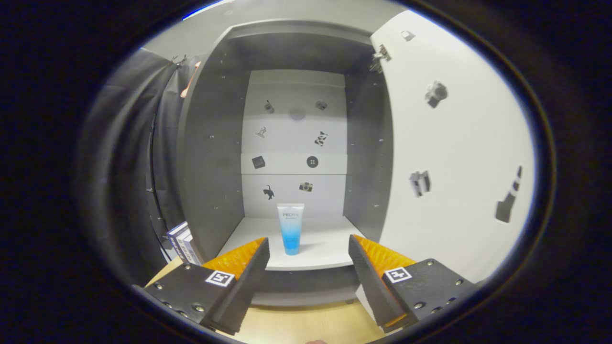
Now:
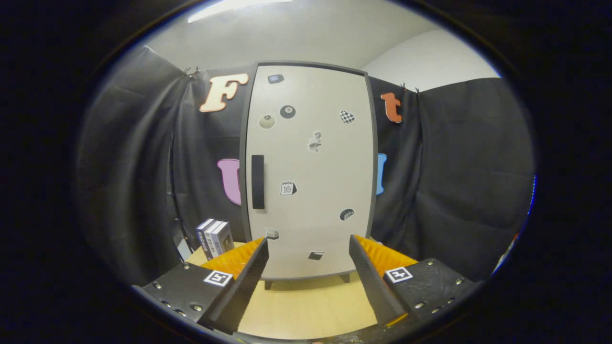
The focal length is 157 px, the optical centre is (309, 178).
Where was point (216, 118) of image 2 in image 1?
hidden
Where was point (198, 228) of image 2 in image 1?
[169, 233]
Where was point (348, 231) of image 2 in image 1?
hidden
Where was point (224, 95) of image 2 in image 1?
hidden
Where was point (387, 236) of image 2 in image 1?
hidden
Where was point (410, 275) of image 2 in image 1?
on the gripper
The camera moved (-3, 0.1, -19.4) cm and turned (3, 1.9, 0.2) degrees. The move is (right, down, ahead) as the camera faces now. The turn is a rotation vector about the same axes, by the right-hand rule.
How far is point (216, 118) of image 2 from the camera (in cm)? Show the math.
Same point in image 1: hidden, so can't triangulate
Depth ≈ 76.1 cm
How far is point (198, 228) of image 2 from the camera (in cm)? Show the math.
Same point in image 1: (169, 233)
Lens distortion: too large to triangulate
Depth ≈ 52.7 cm
